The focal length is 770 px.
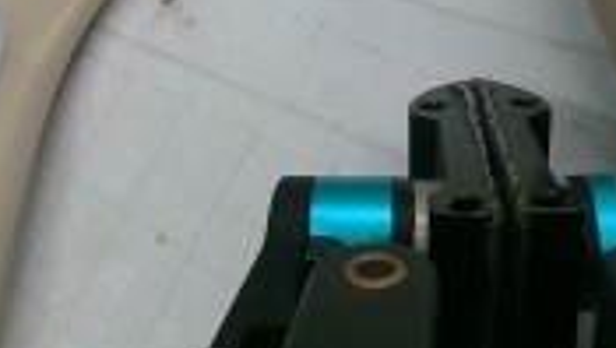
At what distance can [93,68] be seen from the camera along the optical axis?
170mm

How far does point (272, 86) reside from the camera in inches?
5.49

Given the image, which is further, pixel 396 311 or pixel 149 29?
pixel 149 29

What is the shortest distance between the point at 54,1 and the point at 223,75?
0.048 m

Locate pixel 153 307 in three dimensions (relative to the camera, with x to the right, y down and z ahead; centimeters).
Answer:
(-2.6, 2.3, 13.9)

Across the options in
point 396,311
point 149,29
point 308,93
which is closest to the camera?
point 396,311

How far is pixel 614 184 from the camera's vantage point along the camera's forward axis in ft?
0.256

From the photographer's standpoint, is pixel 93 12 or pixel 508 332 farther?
pixel 93 12

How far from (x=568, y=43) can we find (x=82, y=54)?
11.0 cm

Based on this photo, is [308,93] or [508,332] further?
[308,93]

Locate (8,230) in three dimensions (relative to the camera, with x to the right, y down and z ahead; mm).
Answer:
(-57, 10, 155)

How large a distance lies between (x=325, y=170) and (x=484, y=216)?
0.058 metres

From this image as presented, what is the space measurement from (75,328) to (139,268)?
1.7cm

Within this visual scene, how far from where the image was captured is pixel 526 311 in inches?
2.85

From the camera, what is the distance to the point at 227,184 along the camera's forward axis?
0.453 ft

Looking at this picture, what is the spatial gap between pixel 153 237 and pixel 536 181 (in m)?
0.087

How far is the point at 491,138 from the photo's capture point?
3.37 inches

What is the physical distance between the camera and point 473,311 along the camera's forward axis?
0.240 feet

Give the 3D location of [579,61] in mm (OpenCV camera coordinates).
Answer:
(40, -16, 107)

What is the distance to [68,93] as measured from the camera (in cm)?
17.2

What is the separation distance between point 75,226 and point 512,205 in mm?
105

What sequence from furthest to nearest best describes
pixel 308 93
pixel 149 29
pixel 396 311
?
pixel 149 29, pixel 308 93, pixel 396 311

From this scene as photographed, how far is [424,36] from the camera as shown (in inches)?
4.89
